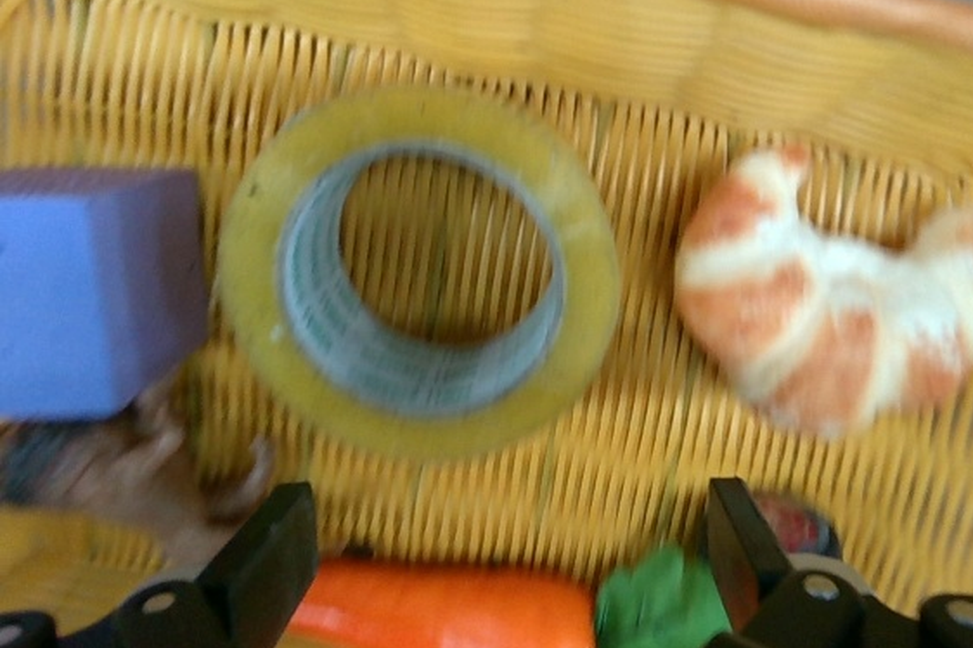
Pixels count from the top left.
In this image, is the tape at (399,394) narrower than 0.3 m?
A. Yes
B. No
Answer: A
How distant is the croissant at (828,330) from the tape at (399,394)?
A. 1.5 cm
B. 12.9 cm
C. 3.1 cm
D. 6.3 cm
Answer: B
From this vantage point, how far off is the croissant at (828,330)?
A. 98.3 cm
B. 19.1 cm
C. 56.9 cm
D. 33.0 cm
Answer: B
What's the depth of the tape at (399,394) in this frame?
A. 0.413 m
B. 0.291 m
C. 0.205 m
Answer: C
